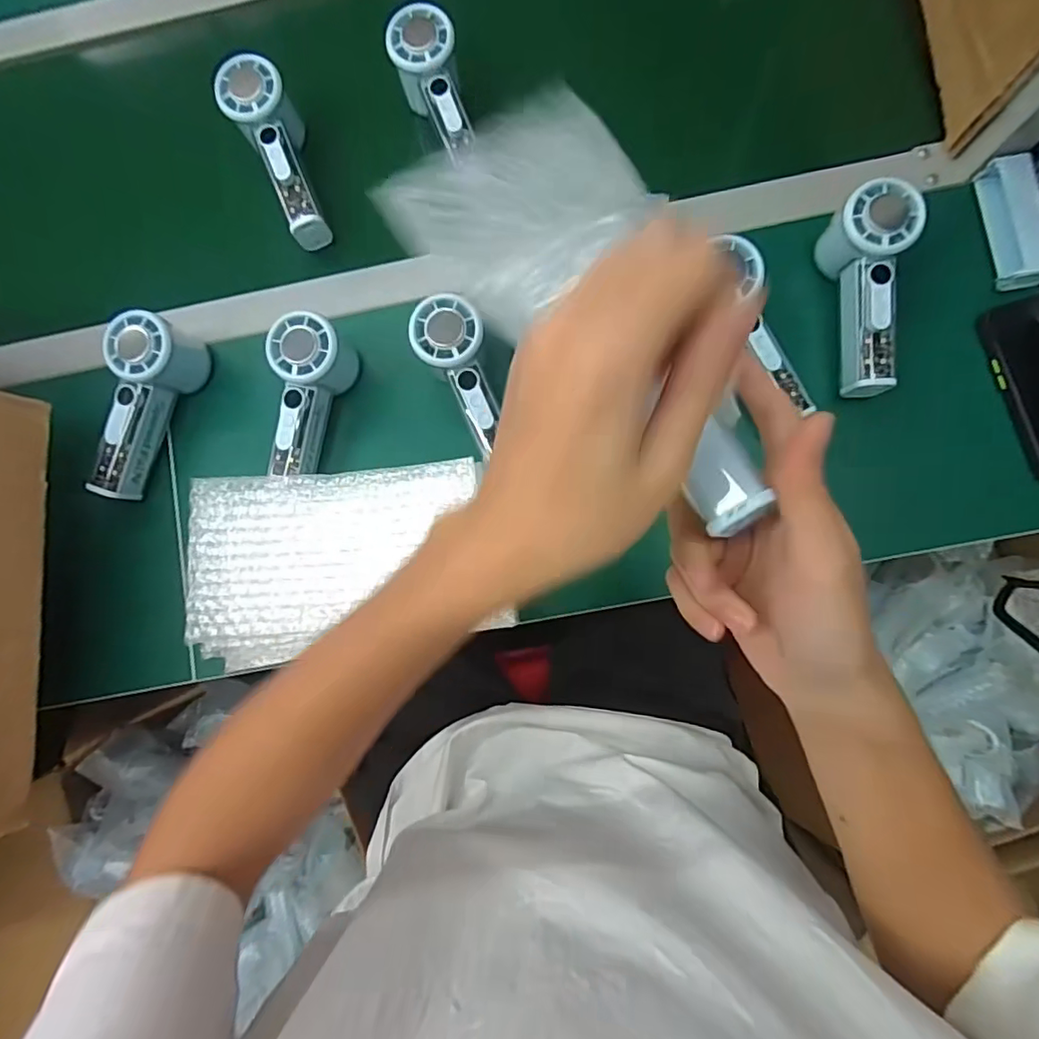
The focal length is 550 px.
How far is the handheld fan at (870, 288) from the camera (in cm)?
42.6
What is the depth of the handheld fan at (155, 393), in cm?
46.3
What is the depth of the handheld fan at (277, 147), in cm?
49.0
